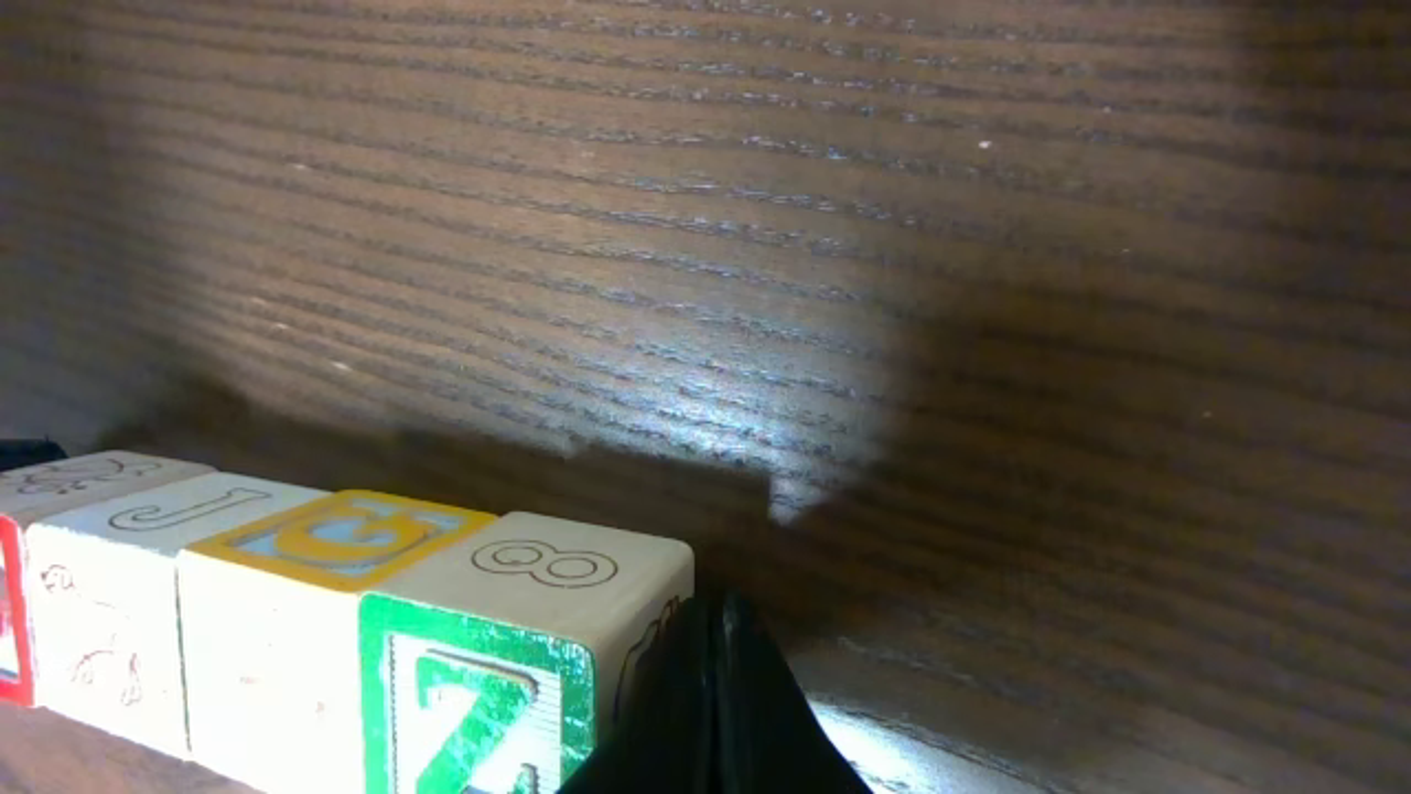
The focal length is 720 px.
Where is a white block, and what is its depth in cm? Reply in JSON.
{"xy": [104, 548], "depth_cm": 9.6}
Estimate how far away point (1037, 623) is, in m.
0.084
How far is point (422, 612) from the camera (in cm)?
8.0
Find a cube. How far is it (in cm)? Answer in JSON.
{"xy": [512, 627], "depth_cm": 7.7}
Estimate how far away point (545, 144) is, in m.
0.097
